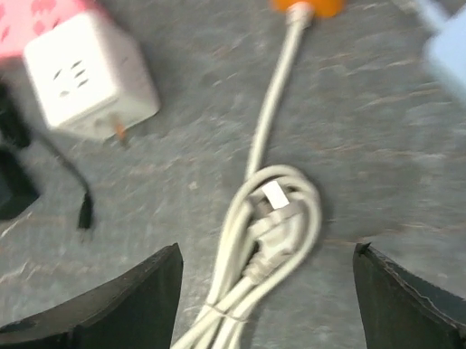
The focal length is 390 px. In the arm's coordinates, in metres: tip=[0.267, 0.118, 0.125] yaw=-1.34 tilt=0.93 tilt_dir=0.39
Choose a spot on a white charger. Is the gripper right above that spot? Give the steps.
White charger: at (85, 62)
Spot straight below the gripper: (297, 241)
Offset right in the picture ≈ -0.126 m
Offset up in the picture ≈ 0.107 m
Picture right, in the arm's axes = (cos(yaw), sin(yaw)) = (cos(-1.34), sin(-1.34)) = (0.229, -0.973)
Picture up, in the arm's axes = (-sin(yaw), cos(yaw)) = (0.973, 0.229)
Move = offset right × picture right + offset up × picture up = -0.126 × (0.229, -0.973) + 0.107 × (0.973, 0.229) = (0.075, 0.147) m
Target = tip + move = (0.267, 0.118) + (0.075, 0.147) = (0.342, 0.265) m
Length of the move = √(0.075² + 0.147²) = 0.165 m
Lined up (within 0.02 m)? 0.165 ≥ 0.02, so no
